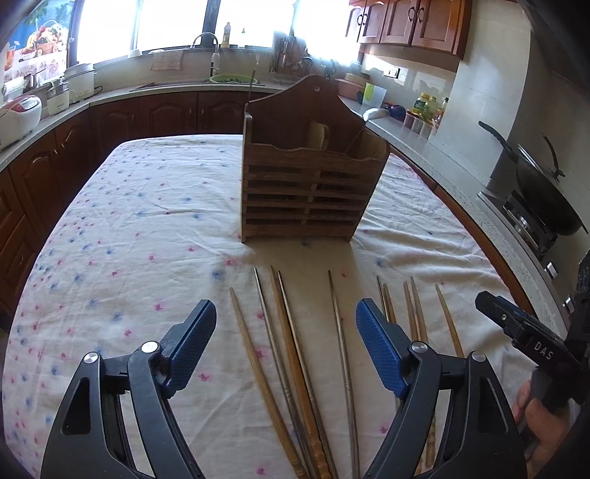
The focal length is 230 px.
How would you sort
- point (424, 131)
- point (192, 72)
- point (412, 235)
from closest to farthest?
point (412, 235), point (424, 131), point (192, 72)

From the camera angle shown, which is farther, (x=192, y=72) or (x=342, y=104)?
(x=192, y=72)

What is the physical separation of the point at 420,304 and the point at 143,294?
0.299 metres

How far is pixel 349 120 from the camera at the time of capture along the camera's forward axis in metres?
0.231

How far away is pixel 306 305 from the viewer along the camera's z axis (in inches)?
8.28

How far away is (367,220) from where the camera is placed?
1.087 feet

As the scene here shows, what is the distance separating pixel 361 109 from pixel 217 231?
1.075 metres

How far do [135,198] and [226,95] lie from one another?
1025 millimetres

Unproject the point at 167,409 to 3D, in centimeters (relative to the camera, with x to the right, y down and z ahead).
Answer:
(-3.4, 4.9, 4.7)

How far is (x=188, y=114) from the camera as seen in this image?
1028 mm

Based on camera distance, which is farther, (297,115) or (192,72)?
(192,72)

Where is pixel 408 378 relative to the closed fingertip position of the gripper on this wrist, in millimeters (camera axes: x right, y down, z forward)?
(43, 12, -71)

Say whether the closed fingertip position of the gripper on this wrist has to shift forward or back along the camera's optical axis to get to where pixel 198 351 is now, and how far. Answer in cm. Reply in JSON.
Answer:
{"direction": "back", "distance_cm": 4.3}

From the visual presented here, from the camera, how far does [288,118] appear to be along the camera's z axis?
0.220 m

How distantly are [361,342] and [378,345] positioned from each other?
119 mm

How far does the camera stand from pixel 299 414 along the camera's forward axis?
13.5cm

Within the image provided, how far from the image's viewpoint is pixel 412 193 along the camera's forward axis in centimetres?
44.3

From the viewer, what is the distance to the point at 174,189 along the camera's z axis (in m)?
0.308

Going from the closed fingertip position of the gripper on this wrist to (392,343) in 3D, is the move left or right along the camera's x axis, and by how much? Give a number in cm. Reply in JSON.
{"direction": "right", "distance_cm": 4.3}

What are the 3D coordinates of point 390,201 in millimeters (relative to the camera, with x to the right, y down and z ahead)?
(199, -76, 390)

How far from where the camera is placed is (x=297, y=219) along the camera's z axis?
0.248 meters

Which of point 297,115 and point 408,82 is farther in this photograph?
point 408,82

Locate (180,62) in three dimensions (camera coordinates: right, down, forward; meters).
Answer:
(-0.744, -1.291, 1.127)

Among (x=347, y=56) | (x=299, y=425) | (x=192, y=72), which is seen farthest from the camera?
(x=347, y=56)

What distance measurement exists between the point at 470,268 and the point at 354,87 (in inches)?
59.05

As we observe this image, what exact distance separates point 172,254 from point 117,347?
0.116 meters

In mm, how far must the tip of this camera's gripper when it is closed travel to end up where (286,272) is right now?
105
